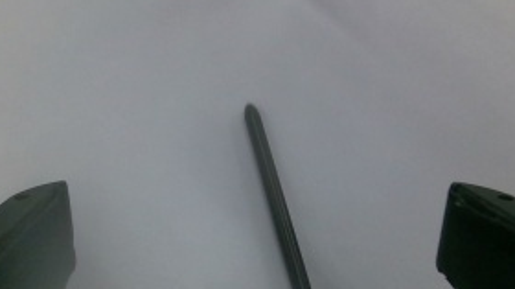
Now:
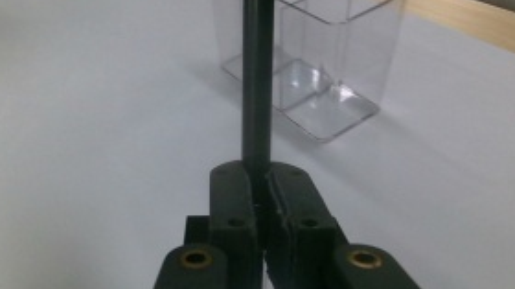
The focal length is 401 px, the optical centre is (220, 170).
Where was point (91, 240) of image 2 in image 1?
[32, 84]
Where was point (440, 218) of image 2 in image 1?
[435, 66]
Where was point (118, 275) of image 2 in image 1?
[65, 124]
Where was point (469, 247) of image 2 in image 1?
[460, 102]
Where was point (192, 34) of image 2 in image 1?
out of view
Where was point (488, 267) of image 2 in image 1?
[475, 125]
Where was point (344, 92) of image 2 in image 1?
out of view
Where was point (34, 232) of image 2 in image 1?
out of view
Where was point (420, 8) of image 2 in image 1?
out of view
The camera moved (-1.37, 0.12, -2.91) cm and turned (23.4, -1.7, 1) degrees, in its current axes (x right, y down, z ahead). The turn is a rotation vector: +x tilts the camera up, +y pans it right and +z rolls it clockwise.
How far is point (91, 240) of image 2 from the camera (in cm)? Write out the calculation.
In image 1: (32, 84)
Lens distortion: small
With the camera's turn undone = (32, 84) rotated by (-23.4, 1.7, -1) degrees = (47, 253)
Shift in x = 47 - 91 = -44 px
Pixels from centre = 47 - 220 = -173 px
Depth = (focal length × move right - pixels from centre × move ahead) / shift = (401 × (-1.37) - (-173) × (-2.91)) / (-44) = (-549.37 - 503.43) / (-44) = -1052.8 / (-44) = 23.9 cm
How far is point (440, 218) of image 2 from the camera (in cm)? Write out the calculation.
In image 1: (435, 66)
Lens distortion: small
With the camera's turn undone = (435, 66) rotated by (-23.4, 1.7, -1) degrees = (445, 228)
Shift in y = 228 - 218 = 10 px
Pixels from centre = 228 - 170 = 58 px
Depth = (focal length × move down - pixels from centre × move ahead) / shift = (401 × 0.12 - 58 × (-2.91)) / 10 = (48.12 - (-168.78)) / 10 = 216.9 / 10 = 21.7 cm
